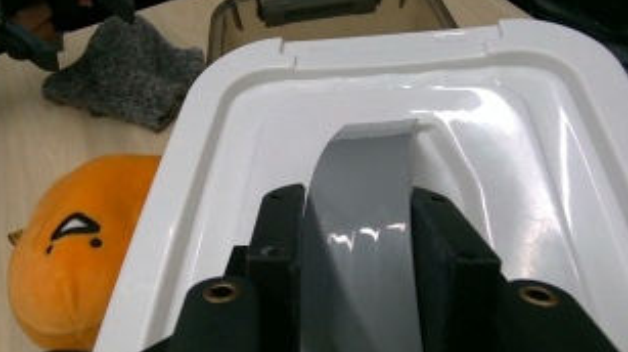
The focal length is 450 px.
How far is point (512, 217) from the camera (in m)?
0.138
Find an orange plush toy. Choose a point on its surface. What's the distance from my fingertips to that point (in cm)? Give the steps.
Where the fingertips would meet: pixel (344, 214), depth ≈ 11.2 cm
Orange plush toy: pixel (72, 244), depth ≈ 23.8 cm
Ahead = object depth - fingertip depth = 23.8 - 11.2 = 12.6 cm
Right of the fingertips ≈ -13.6 cm
Down from the fingertips ≈ 2.4 cm
Total distance = √(ahead² + right² + down²) = √(12.6² + (-13.6)² + 2.4²) = 18.7 cm
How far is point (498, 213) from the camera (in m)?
0.141
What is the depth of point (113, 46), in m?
0.465
